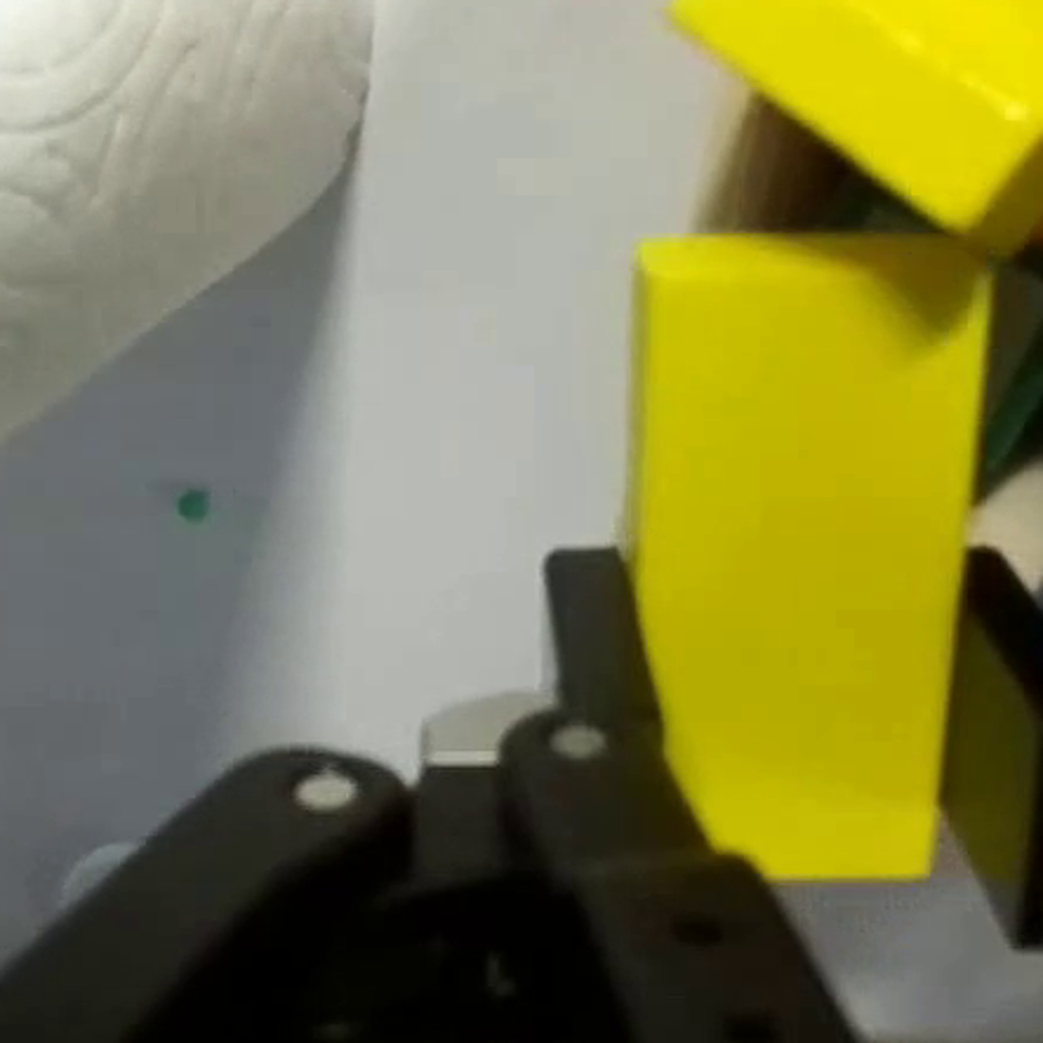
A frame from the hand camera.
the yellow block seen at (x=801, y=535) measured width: 3 cm
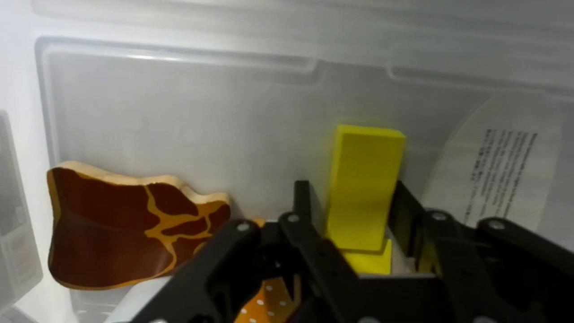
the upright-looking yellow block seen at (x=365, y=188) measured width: 3 cm
